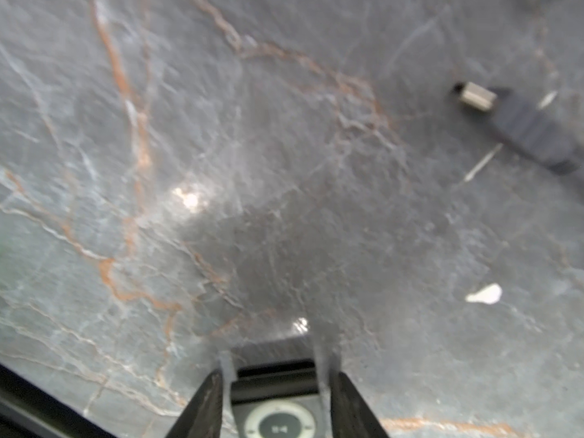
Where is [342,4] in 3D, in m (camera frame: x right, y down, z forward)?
(0.010, -0.042, 0.060)

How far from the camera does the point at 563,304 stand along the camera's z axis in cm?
9.2

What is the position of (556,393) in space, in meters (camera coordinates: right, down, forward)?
(0.099, 0.062, 0.106)

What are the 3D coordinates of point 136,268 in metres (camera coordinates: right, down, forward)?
(-0.045, 0.013, 0.076)

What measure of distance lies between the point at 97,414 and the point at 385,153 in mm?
127

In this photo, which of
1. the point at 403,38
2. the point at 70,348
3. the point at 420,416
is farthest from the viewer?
the point at 420,416

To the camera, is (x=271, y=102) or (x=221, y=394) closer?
(x=271, y=102)

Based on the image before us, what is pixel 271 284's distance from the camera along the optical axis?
0.081 metres

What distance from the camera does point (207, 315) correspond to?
8.3 cm

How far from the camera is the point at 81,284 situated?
7.6cm

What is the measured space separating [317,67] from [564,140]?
65mm

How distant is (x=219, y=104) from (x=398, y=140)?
1.75 inches

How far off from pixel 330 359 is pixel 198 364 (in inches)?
1.76

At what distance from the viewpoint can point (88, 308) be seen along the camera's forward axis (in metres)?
0.079

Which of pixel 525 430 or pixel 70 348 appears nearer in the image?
pixel 70 348

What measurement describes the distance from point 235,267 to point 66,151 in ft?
0.165

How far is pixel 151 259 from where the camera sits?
0.248ft

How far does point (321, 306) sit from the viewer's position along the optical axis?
8.5 centimetres

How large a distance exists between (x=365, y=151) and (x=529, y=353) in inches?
3.61

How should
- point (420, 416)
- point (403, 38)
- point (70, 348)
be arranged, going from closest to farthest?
point (403, 38), point (70, 348), point (420, 416)

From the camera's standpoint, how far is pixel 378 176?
0.239 feet

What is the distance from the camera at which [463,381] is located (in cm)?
10.1

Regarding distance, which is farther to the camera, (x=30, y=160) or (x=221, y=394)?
(x=221, y=394)
